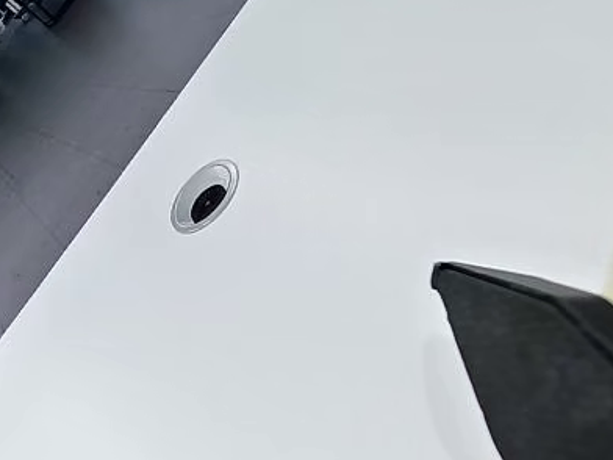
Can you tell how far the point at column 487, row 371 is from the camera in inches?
Approximately 3.3 inches

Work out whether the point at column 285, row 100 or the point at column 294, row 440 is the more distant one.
The point at column 285, row 100

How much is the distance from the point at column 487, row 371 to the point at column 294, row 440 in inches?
Approximately 5.5 inches

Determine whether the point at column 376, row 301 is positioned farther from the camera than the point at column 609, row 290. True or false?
True

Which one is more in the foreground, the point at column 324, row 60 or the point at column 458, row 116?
The point at column 458, row 116

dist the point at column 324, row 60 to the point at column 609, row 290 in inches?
Approximately 11.2 inches

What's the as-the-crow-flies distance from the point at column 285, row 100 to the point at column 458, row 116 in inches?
Approximately 6.5 inches

